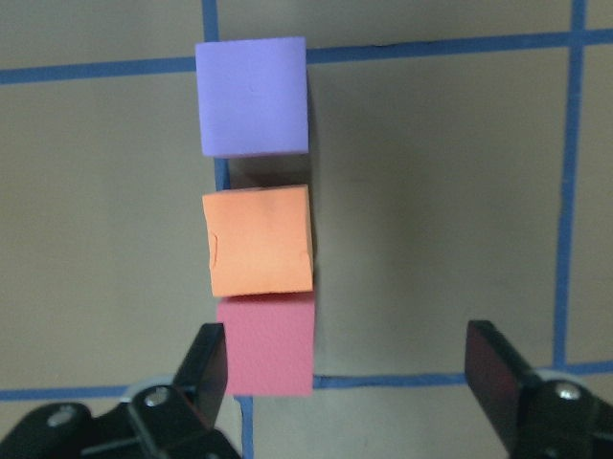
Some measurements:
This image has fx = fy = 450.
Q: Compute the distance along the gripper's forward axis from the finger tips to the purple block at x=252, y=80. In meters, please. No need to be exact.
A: approx. 0.11 meters
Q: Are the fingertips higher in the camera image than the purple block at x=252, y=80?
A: no
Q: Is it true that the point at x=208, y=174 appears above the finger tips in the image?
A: yes
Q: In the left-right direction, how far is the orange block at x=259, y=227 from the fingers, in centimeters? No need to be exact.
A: 5 centimeters to the left
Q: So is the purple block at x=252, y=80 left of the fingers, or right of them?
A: left
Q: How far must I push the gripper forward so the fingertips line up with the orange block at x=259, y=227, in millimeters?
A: approx. 107 millimeters
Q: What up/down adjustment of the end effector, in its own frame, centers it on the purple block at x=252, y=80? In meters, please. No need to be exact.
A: 0.10 meters up
